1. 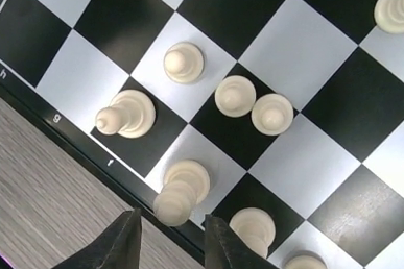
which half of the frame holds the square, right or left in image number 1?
right
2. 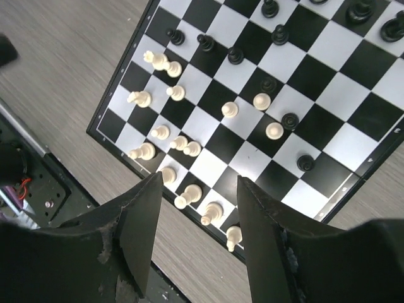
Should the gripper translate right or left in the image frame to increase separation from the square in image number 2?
left
